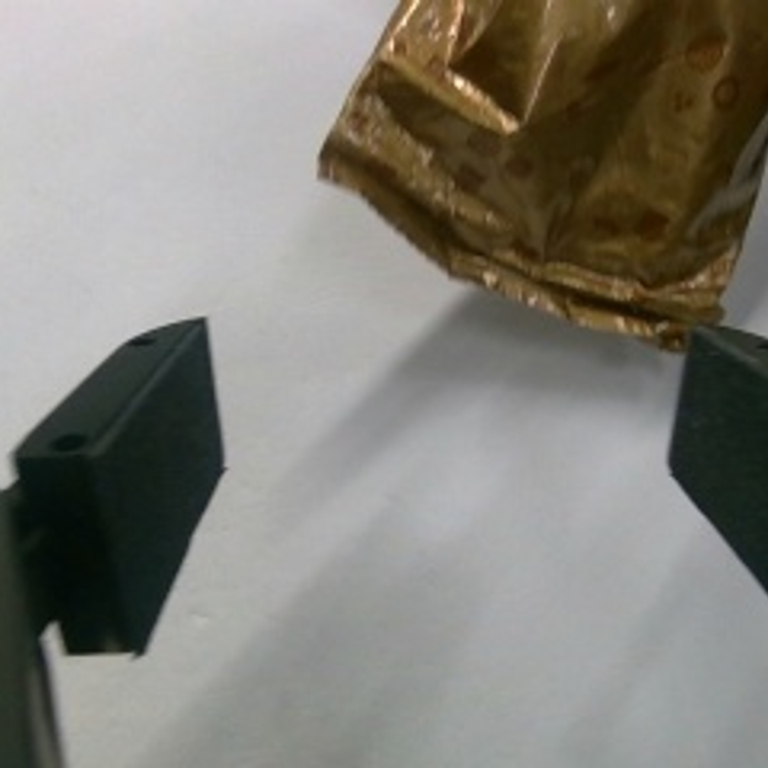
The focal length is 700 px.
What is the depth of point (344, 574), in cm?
13.9
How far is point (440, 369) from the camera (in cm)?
16.9
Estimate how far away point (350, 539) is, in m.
0.143
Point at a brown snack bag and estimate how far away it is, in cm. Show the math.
Position in the image: (558, 123)
Opposite edges: (374, 53), (757, 180)
Apparent size = sqrt((757 - 374)^2 + (180 - 53)^2) = 404 px
Physical size ≈ 8.3 cm
Depth = focal length * physical size / apparent size = 700 * 8.3 / 404 = 14.4 cm
